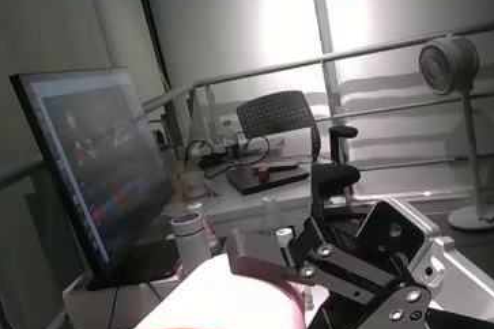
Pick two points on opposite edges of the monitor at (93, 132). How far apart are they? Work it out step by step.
Real size ≈ 35.4 cm
Endpoints: (68, 72), (137, 238)
Apparent size = √((137 - 68)² + (238 - 72)²) = 180 px
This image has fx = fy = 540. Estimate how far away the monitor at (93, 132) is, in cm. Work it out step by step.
Distance from the camera = focal length · real size / apparent size = 540 · 35.4 / 180 = 106.2 cm
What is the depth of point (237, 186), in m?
1.679
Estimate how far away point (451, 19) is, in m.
2.810
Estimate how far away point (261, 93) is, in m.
3.217
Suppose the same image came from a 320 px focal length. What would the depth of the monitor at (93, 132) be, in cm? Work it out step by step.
Distance from the camera = focal length · real size / apparent size = 320 · 35.4 / 180 = 62.9 cm
